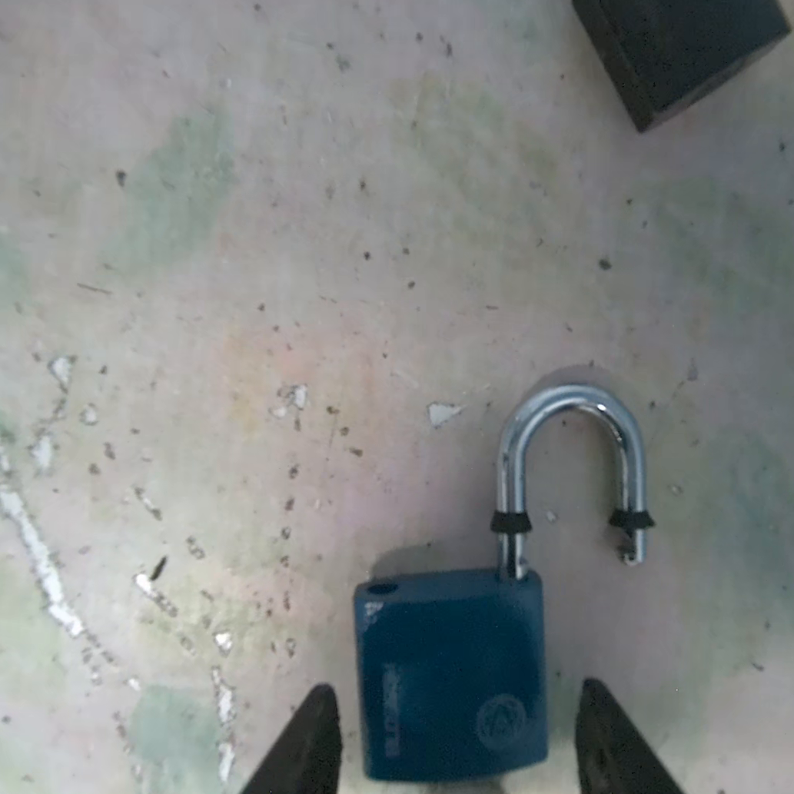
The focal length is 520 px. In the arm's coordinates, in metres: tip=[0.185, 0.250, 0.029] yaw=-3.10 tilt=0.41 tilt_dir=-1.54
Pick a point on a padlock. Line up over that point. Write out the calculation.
Padlock: at (450, 630)
Spot straight below the gripper: (445, 703)
Gap right in the image ≈ 0.001 m
Gap up in the image ≈ 0.013 m
Image right, in the arm's axes = (cos(yaw), sin(yaw)) = (cos(-3.10), sin(-3.10)) = (-0.999, -0.042)
Image up, in the arm's axes = (-sin(yaw), cos(yaw)) = (0.042, -0.999)
Move = gap right × image right + gap up × image up = 0.001 × (-0.999, -0.042) + 0.013 × (0.042, -0.999) = (0.000, -0.013) m
New position = tip + move = (0.185, 0.250) + (0.000, -0.013) = (0.185, 0.237) m
Length of the move = √(0.000² + (-0.013)²) = 0.013 m
Already lined up (within 0.02 m)? 0.013 < 0.02, so yes
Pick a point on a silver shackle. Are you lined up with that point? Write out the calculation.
Silver shackle: at (553, 400)
Spot straight below the gripper: (445, 703)
Gap right in the image ≈ 0.023 m
Gap up in the image ≈ 0.052 m
Image right, in the arm's axes = (cos(yaw), sin(yaw)) = (cos(-3.10), sin(-3.10)) = (-0.999, -0.042)
Image up, in the arm's axes = (-sin(yaw), cos(yaw)) = (0.042, -0.999)
Move = gap right × image right + gap up × image up = 0.023 × (-0.999, -0.042) + 0.052 × (0.042, -0.999) = (-0.021, -0.053) m
New position = tip + move = (0.185, 0.250) + (-0.021, -0.053) = (0.164, 0.197) m
Length of the move = √((-0.021)² + (-0.053)²) = 0.057 m
Lined up (within 0.02 m)? 0.057 ≥ 0.02, so no
